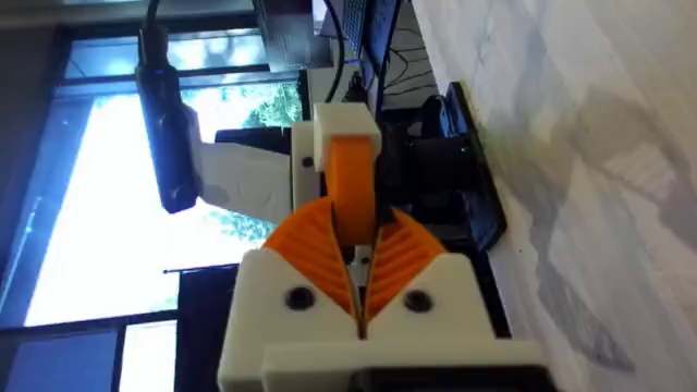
Q: Looking at this photo, would you say pixel (2,199) is nearer to the camera than pixel (104,138)?
1: No
2: Yes
A: 2: Yes
Q: Work out how far pixel (663,178) is from the camera's viewpoint.
1: 12.8 cm
2: 20.2 cm
3: 8.1 cm
A: 2: 20.2 cm
Q: What's the range from the camera to pixel (160,84)?
1: 29.8 cm
2: 50.1 cm
A: 1: 29.8 cm
